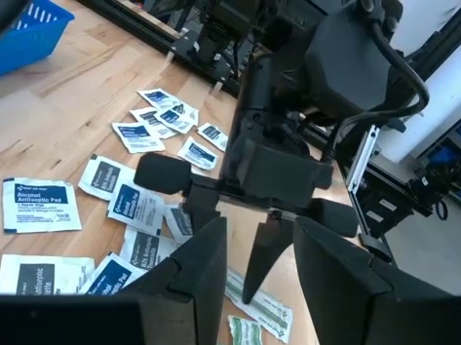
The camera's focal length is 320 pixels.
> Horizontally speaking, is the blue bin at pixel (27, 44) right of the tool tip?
no
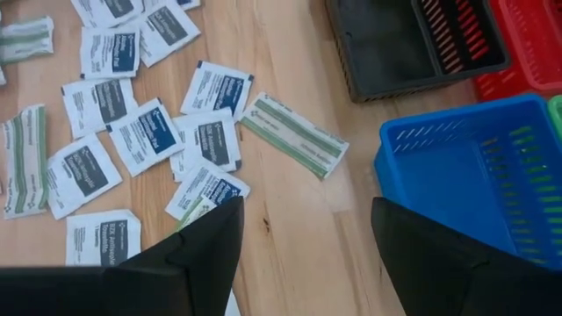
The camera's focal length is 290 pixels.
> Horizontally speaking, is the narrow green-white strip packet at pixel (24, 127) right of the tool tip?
no
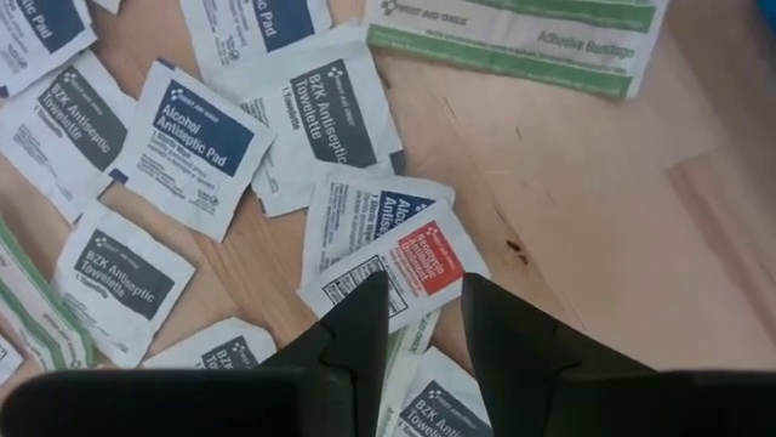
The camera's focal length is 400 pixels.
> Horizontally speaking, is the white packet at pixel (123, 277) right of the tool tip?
no
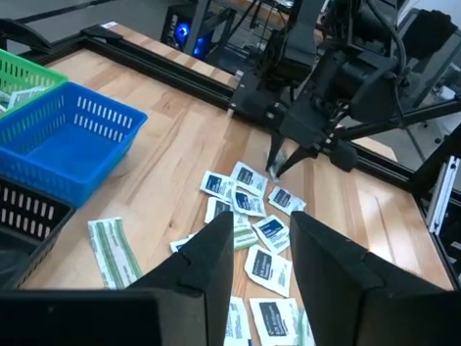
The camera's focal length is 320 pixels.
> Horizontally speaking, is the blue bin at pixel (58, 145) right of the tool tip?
no
